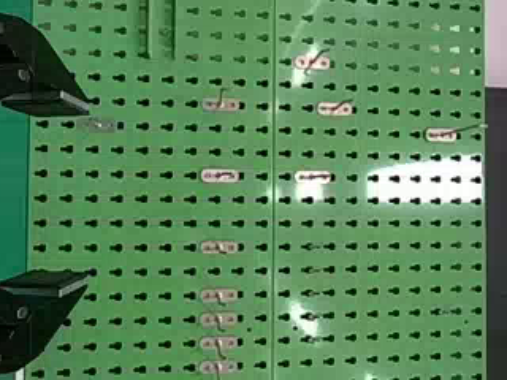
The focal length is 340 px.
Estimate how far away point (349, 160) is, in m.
0.737
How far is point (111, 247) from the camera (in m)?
0.700
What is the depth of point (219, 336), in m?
0.698
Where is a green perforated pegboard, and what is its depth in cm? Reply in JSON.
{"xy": [347, 216], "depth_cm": 73.2}
